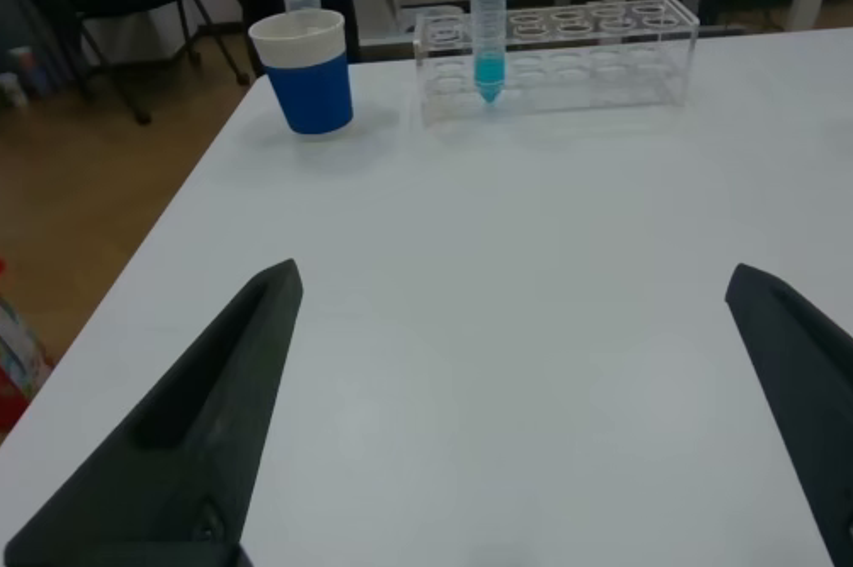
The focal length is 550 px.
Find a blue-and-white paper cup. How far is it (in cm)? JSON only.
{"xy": [316, 97], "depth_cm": 45.6}
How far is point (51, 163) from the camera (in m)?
2.09
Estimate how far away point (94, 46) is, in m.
2.15
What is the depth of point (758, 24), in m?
2.69
